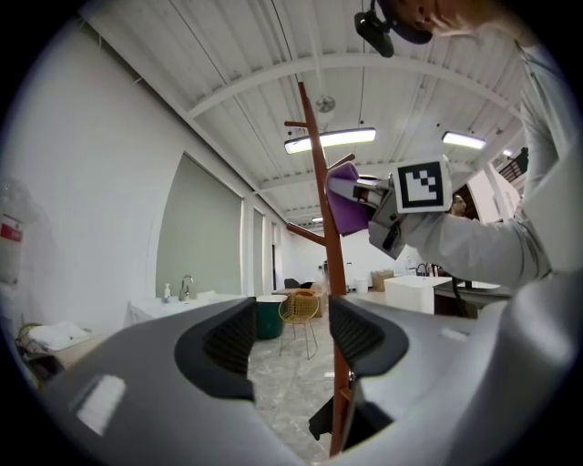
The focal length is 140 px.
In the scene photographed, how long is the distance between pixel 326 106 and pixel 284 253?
3657 millimetres

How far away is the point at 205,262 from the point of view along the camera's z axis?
5.198 feet

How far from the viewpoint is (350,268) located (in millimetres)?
4196

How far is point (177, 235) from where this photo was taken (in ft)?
3.994

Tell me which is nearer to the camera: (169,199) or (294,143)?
(169,199)

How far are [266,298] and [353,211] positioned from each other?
2194 mm

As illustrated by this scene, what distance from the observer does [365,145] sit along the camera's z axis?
183.7 cm

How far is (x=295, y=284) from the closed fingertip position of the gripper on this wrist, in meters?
3.371

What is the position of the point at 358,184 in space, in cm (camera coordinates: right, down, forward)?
(10.4, -7.5, 20.0)

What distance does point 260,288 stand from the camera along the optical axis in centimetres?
278.4

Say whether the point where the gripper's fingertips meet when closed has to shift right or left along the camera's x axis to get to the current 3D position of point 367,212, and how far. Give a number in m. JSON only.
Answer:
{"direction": "right", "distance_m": 0.125}

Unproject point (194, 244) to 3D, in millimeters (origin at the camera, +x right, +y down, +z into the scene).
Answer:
(-1193, 157, 1451)

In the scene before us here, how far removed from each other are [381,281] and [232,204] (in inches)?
180.58

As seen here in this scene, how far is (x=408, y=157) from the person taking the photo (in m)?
1.982

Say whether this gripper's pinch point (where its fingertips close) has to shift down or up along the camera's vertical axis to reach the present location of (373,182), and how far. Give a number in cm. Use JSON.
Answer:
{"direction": "up", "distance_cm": 13.2}

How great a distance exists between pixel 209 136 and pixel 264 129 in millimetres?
723

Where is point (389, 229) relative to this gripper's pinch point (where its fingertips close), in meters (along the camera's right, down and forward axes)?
(0.142, -0.056, 0.078)

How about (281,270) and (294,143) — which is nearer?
(294,143)

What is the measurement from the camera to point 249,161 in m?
2.123

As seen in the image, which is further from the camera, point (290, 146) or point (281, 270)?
point (281, 270)

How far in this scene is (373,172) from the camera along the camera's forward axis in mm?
2215

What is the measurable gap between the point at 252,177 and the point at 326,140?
153.7 cm

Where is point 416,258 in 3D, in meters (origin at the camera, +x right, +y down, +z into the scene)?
(4.258, 0.918, 3.739)

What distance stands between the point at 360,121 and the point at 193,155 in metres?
2.216

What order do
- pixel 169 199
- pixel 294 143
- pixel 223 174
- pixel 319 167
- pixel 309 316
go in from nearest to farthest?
1. pixel 319 167
2. pixel 169 199
3. pixel 294 143
4. pixel 223 174
5. pixel 309 316

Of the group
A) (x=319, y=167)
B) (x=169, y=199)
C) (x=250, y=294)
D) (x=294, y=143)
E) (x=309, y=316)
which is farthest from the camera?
(x=309, y=316)

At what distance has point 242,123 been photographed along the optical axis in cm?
142.6
